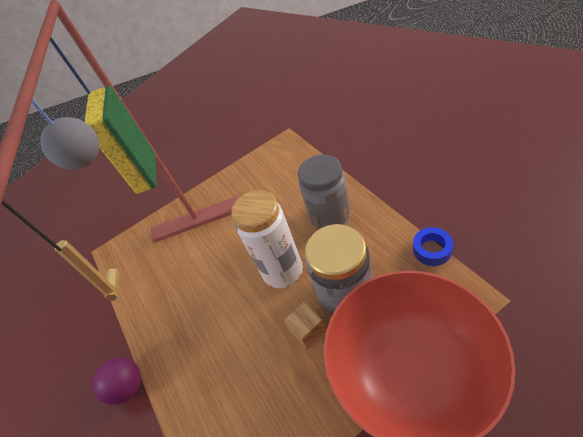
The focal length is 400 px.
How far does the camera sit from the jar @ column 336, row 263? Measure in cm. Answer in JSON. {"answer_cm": 44.5}
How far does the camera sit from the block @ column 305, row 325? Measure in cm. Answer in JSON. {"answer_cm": 48.9}
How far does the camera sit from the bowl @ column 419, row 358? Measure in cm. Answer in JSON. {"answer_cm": 46.7}
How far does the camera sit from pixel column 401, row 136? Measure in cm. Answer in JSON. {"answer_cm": 70.9}
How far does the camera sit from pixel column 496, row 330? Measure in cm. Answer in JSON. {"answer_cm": 41.0}
